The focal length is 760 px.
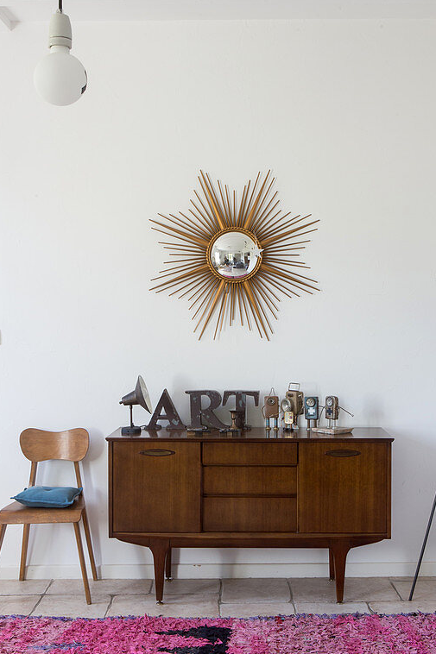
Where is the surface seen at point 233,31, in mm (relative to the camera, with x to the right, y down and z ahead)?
(80, -1524, 3892)

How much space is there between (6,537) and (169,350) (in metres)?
1.25

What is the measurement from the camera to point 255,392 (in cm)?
379

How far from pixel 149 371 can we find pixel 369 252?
1284 mm

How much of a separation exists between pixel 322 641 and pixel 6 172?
2.70 meters

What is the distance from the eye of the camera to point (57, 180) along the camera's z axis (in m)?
3.93

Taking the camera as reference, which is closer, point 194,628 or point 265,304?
point 194,628

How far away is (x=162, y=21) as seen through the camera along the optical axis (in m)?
3.90

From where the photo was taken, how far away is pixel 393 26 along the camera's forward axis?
3854mm

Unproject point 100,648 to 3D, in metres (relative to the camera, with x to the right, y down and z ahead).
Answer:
(-0.46, 1.26, 3.00)

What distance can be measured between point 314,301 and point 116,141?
1.31 meters

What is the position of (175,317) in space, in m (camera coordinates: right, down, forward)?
(-0.22, -0.05, 3.90)

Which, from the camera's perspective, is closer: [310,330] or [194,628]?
[194,628]

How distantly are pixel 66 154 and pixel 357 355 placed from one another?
5.96ft

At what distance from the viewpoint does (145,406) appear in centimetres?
366

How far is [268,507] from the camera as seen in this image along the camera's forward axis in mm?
3459

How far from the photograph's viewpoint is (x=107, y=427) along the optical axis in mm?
3906

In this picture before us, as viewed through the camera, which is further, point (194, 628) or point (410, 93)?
point (410, 93)

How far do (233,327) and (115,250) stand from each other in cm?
72

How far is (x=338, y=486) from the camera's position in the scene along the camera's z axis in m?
3.44

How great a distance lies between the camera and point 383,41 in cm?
386
